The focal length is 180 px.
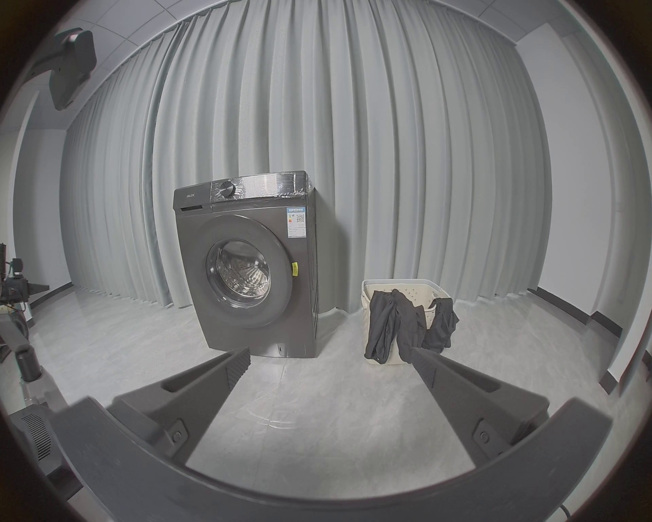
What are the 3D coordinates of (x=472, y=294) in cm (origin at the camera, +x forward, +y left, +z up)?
(117.8, -120.0, -27.2)

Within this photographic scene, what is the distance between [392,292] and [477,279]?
101.6 cm

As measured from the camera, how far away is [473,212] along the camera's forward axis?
41.61 inches

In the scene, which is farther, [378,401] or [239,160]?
[239,160]

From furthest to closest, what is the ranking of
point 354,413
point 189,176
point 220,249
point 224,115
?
1. point 189,176
2. point 224,115
3. point 220,249
4. point 354,413

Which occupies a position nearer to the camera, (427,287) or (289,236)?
(289,236)

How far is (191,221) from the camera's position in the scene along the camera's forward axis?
0.62m

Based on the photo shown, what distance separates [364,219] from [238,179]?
748mm

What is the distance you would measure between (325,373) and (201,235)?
80.4 cm

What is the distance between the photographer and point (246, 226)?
0.60 meters

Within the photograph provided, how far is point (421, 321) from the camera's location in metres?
0.63

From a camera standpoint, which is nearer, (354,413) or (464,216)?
(354,413)

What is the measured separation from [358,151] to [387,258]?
2.207ft

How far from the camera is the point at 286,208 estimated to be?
24.14 inches

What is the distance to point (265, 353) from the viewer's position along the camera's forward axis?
796 millimetres

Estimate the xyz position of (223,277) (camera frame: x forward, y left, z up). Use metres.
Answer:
(0.774, 0.491, -0.081)

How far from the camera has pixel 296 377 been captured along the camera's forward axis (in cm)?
71.1

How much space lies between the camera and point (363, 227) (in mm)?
1095

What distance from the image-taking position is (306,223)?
63.1 cm

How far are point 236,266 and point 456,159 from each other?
1.51 m

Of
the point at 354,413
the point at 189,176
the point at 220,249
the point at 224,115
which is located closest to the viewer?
the point at 354,413

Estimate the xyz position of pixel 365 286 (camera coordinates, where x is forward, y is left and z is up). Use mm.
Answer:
(889, -204, -130)

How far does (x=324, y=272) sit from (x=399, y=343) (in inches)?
25.09
